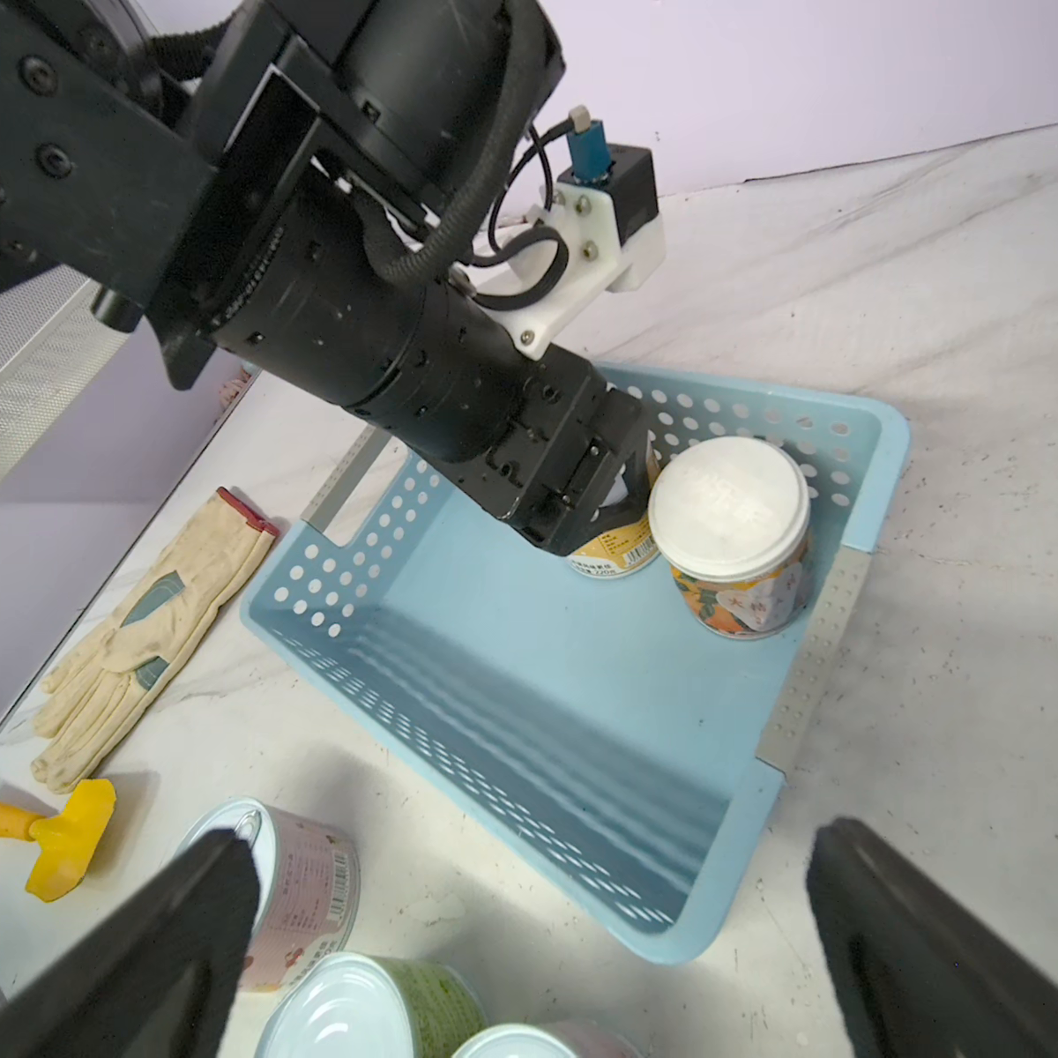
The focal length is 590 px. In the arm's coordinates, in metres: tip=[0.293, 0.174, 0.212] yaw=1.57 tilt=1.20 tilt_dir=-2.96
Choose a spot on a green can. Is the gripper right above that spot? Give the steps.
Green can: pixel (368, 1008)
Where the gripper would land: (688, 946)
Gap right in the picture: about -0.130 m
Gap up in the picture: about -0.011 m
Picture right, in the arm's axes = (cos(yaw), sin(yaw)) = (cos(1.57), sin(1.57)) = (0.001, 1.000)
Picture up, in the arm's axes = (-sin(yaw), cos(yaw)) = (-1.000, 0.001)
Move = gap right * picture right + gap up * picture up = -0.130 * (0.001, 1.000) + (-0.011) * (-1.000, 0.001) = (0.011, -0.130) m
Goal = tip + move = (0.293, 0.174) + (0.011, -0.130) = (0.304, 0.044) m
Length of the move = sqrt(0.011^2 + (-0.130)^2) = 0.130 m
Lined up (within 0.02 m)? 0.130 >= 0.02, so no
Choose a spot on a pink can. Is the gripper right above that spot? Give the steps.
Pink can: pixel (294, 889)
Where the gripper would land: (688, 946)
Gap right in the picture: about -0.191 m
Gap up in the picture: about 0.031 m
Picture right, in the arm's axes = (cos(yaw), sin(yaw)) = (cos(1.57), sin(1.57)) = (0.001, 1.000)
Picture up, in the arm's axes = (-sin(yaw), cos(yaw)) = (-1.000, 0.001)
Move = gap right * picture right + gap up * picture up = -0.191 * (0.001, 1.000) + 0.031 * (-1.000, 0.001) = (-0.031, -0.191) m
Goal = tip + move = (0.293, 0.174) + (-0.031, -0.191) = (0.262, -0.017) m
Length of the move = sqrt((-0.031)^2 + (-0.191)^2) = 0.193 m
Lined up (within 0.02 m)? 0.193 >= 0.02, so no
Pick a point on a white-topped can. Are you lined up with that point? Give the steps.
White-topped can: pixel (732, 514)
Where the gripper would land: (688, 946)
Gap right in the picture: about 0.041 m
Gap up in the picture: about 0.140 m
Picture right, in the arm's axes = (cos(yaw), sin(yaw)) = (cos(1.57), sin(1.57)) = (0.001, 1.000)
Picture up, in the arm's axes = (-sin(yaw), cos(yaw)) = (-1.000, 0.001)
Move = gap right * picture right + gap up * picture up = 0.041 * (0.001, 1.000) + 0.140 * (-1.000, 0.001) = (-0.140, 0.041) m
Goal = tip + move = (0.293, 0.174) + (-0.140, 0.041) = (0.153, 0.215) m
Length of the move = sqrt((-0.140)^2 + 0.041^2) = 0.146 m
Lined up (within 0.02 m)? 0.146 >= 0.02, so no
